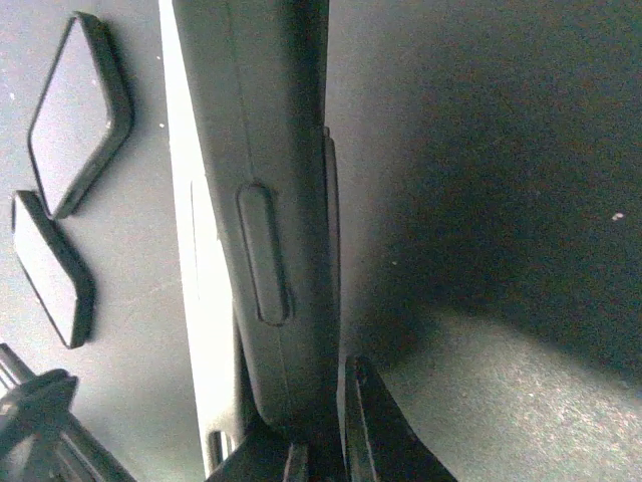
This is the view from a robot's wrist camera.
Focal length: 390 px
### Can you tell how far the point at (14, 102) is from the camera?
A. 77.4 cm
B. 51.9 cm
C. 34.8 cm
C

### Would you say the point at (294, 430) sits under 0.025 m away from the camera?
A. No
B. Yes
A

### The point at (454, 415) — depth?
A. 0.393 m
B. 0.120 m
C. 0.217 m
B

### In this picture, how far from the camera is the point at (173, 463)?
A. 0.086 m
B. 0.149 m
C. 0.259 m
C

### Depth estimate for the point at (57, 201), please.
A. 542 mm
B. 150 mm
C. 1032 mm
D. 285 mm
D

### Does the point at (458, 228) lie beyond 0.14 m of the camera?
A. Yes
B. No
B

